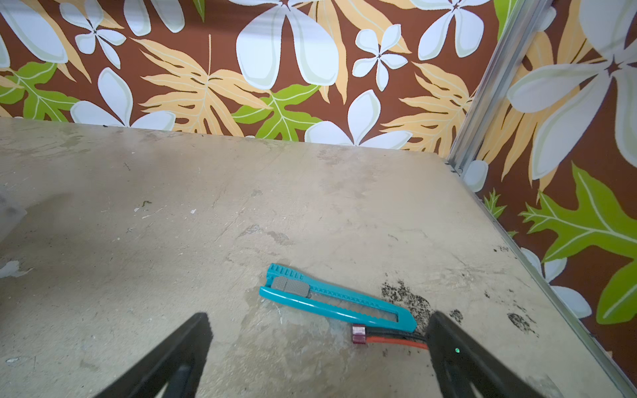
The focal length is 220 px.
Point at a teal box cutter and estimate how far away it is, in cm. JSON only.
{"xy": [288, 288], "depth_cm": 20.6}
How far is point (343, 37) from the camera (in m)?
0.386
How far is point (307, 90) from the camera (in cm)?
43.6
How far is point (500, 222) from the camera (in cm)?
39.4
